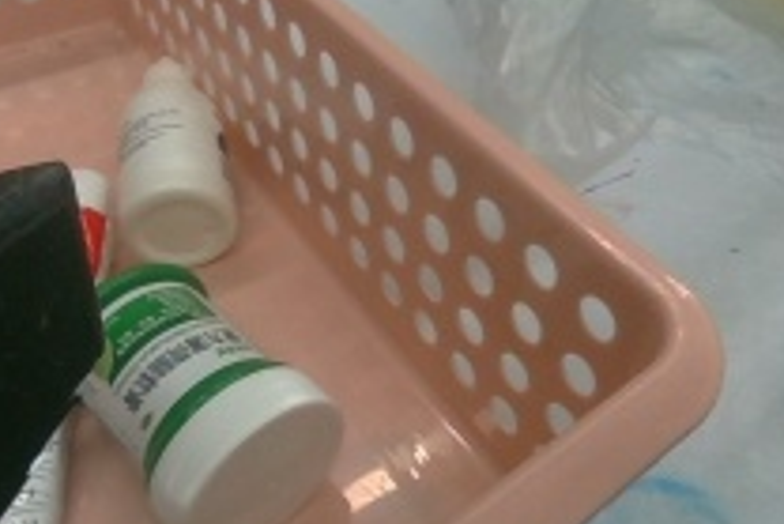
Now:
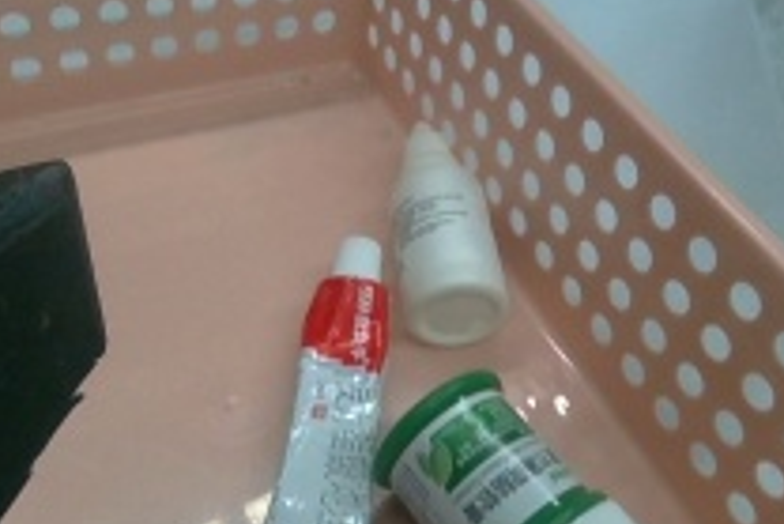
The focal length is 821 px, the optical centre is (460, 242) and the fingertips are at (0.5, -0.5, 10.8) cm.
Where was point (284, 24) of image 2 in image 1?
out of view
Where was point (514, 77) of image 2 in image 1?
[231, 0]
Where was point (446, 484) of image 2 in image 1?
[108, 377]
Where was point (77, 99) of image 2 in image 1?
out of view
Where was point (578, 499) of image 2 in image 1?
[242, 368]
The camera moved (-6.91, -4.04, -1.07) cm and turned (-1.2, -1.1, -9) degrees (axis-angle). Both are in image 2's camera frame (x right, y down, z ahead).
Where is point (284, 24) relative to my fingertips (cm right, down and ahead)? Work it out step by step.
In image 1: out of view, so can't triangulate
Estimated depth ≈ 30.2 cm
Right of the camera = (x - centre x) * depth / focal length = (284 - 460) * 30.2 / 821 = -6.5 cm
Down from the camera = (y - centre y) * depth / focal length = (24 - 242) * 30.2 / 821 = -8.0 cm
From the fingertips = (right, down, depth) - fingertips = (-6.5, -8.0, 30.2) - (0.5, -0.5, 10.8) = (-7.0, -7.5, 19.4) cm
Would closing now pinch that exact spot? no
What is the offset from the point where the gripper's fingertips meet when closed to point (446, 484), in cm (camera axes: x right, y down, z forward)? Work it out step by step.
In image 1: (108, 377)
Lens distortion: small
Without the rotation = (108, 377) rotated by (1.2, 1.1, 9) degrees = (112, 304)
Parallax in x = 112 - 446 = -334 px
Pixels from centre = 112 - 460 = -348 px
Depth = (focal length * move right - pixels from centre * move ahead) / parallax = (821 * (-6.91) - (-348) * (-1.07)) / (-334) = (-5673.11 - 372.36) / (-334) = -6045.47 / (-334) = 18.1 cm
Right of the camera = (x - centre x) * depth / focal length = (446 - 460) * 18.1 / 821 = -0.3 cm
Down from the camera = (y - centre y) * depth / focal length = (484 - 242) * 18.1 / 821 = 5.3 cm
From the fingertips = (right, down, depth) - fingertips = (-0.3, 5.3, 18.1) - (0.5, -0.5, 10.8) = (-0.8, 5.8, 7.3) cm
Would closing now pinch that exact spot? no
